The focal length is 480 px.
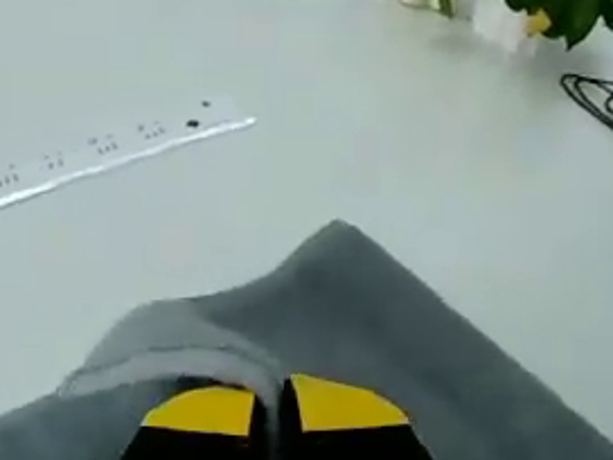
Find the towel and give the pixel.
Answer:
(332, 314)

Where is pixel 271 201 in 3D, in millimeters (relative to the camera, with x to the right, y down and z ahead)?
(-24, -19, 319)

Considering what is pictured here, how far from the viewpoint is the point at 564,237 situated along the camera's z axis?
0.344 meters

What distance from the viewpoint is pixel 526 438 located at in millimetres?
199

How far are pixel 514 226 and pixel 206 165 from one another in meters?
0.237

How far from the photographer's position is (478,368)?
237 millimetres

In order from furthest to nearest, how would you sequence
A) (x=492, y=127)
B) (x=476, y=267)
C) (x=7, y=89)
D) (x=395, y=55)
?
(x=395, y=55) → (x=492, y=127) → (x=7, y=89) → (x=476, y=267)

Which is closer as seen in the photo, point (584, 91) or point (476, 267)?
point (476, 267)

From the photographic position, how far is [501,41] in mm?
633

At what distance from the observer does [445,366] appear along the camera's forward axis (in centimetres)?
23.6

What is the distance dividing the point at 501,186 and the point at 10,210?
14.71 inches

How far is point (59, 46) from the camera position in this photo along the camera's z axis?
0.418 meters

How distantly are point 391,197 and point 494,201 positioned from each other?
91 mm

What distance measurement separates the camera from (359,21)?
57.7 centimetres

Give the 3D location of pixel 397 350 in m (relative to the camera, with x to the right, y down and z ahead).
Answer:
(0.047, 0.064, 0.240)

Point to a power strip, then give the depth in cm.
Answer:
(77, 163), 30.9 cm

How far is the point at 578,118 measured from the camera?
1.650 feet

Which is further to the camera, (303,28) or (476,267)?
(303,28)

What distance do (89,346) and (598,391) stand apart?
29.7cm
